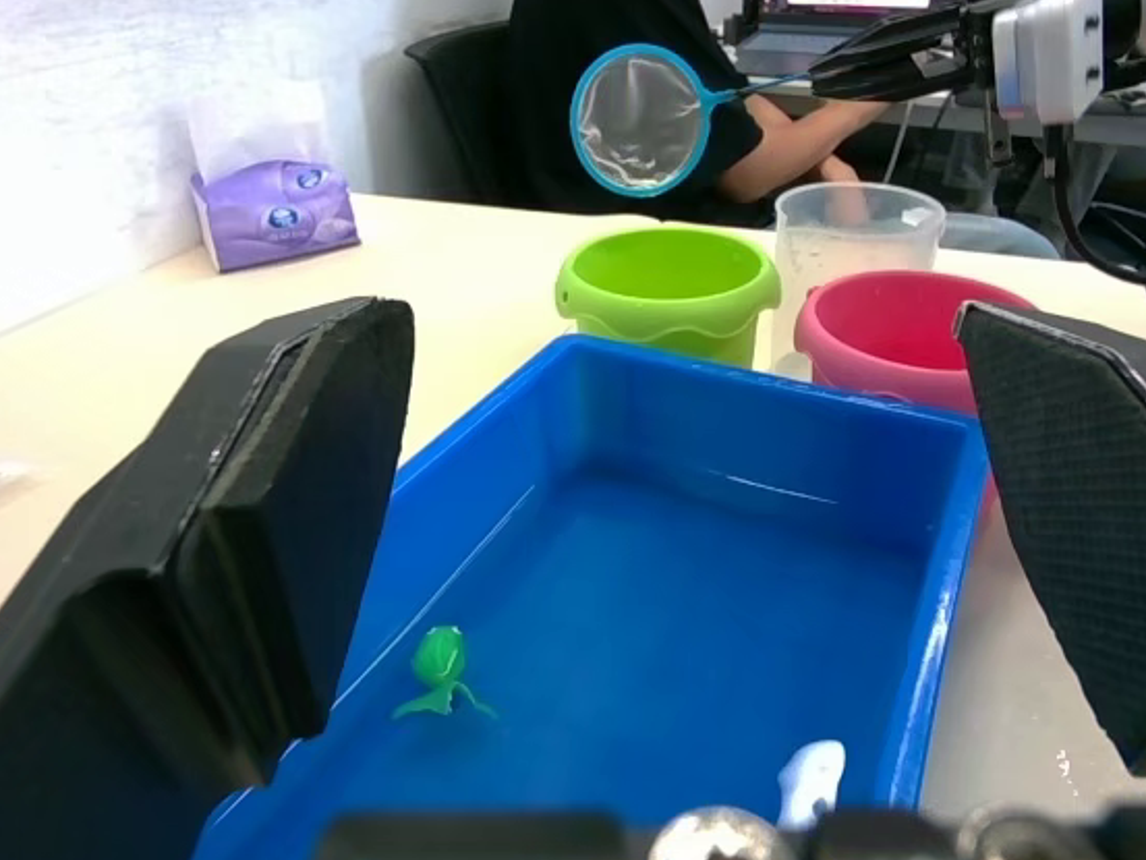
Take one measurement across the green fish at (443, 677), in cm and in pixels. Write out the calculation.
True size ≈ 3.1 cm
Opposite edges: (442, 626), (444, 713)
Size in pixels = √((444 - 442)² + (713 - 626)²) = 87 px
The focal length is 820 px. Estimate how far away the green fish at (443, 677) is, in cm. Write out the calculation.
Distance = focal length × true size / size in pixels = 820 × 3.1 / 87 = 29.2 cm
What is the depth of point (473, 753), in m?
0.273
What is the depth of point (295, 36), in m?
0.839
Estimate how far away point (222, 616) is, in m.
0.061
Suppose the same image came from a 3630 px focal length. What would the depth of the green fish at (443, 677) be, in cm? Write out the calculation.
Distance = focal length × true size / size in pixels = 3630 × 3.1 / 87 = 129.3 cm
